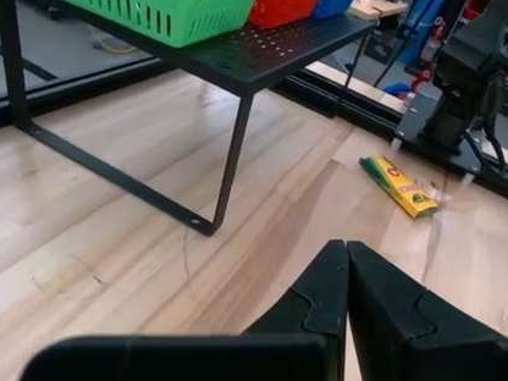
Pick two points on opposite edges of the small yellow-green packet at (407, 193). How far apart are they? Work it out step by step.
True span ≈ 9.9 cm
Edges: (369, 157), (429, 214)
Span in the image = √((429 - 369)² + (214 - 157)²) = 83 px
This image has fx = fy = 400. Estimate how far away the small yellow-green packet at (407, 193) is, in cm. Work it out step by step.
Distance = focal length × true span / span in the image = 400 × 9.9 / 83 = 47.7 cm
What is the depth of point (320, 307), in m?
0.068
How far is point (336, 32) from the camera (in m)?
0.400
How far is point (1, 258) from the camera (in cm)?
25.1
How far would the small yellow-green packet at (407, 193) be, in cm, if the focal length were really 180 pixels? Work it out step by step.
Distance = focal length × true span / span in the image = 180 × 9.9 / 83 = 21.5 cm
